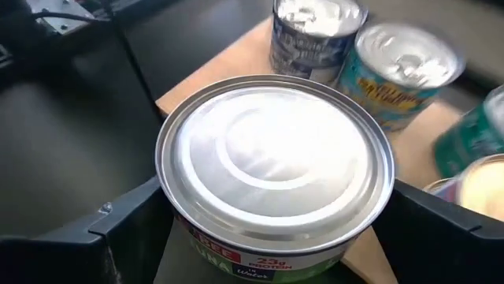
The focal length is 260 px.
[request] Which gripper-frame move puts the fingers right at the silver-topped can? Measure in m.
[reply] 0.002 to the left, 0.015 up, 0.016 back
